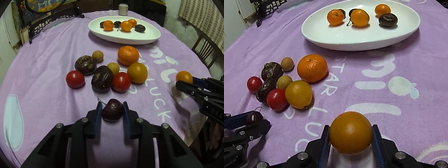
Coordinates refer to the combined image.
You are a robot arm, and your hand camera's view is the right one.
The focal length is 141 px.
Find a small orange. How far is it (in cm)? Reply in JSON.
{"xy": [351, 132], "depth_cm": 10.2}
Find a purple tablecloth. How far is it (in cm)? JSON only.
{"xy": [434, 63], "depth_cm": 19.5}
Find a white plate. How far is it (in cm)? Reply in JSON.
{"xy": [319, 35], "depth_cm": 27.9}
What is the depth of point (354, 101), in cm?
17.6
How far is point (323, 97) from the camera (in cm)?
18.7
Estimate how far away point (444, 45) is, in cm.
21.9
